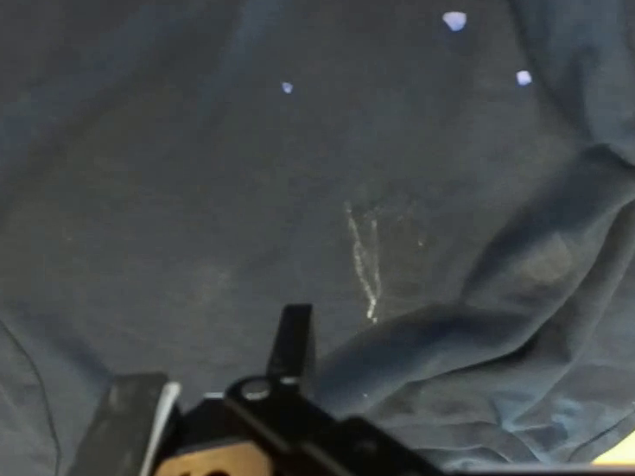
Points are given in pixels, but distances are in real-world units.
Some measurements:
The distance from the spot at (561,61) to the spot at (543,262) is 3 in.
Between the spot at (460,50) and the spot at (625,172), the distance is 3 in.
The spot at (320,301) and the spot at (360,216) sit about 2 in from each other.
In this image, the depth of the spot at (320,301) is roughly 11 in.
